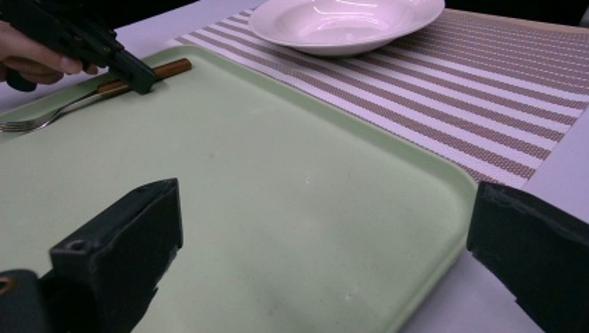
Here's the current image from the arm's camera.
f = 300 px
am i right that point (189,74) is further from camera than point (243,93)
Yes.
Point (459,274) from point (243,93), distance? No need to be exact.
About 9 inches.
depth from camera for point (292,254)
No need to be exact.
About 6 inches.
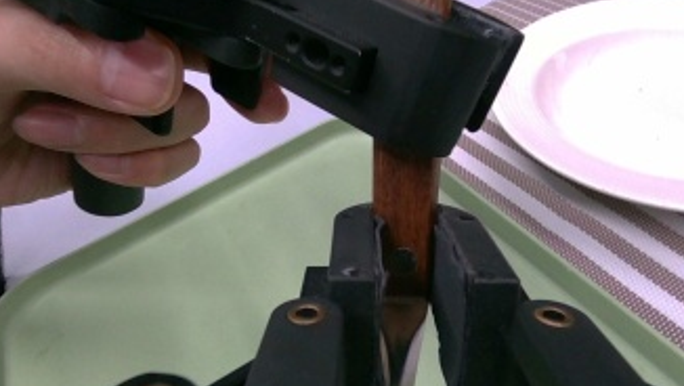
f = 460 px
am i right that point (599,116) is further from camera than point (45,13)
Yes.
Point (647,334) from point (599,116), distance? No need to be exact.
About 6 inches.
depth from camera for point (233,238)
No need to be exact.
About 11 inches.
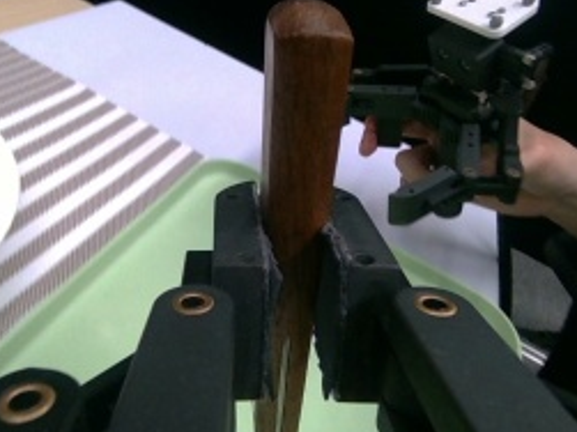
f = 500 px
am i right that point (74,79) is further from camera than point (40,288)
Yes.
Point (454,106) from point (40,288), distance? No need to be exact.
About 11 inches.
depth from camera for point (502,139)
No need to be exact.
About 12 inches.
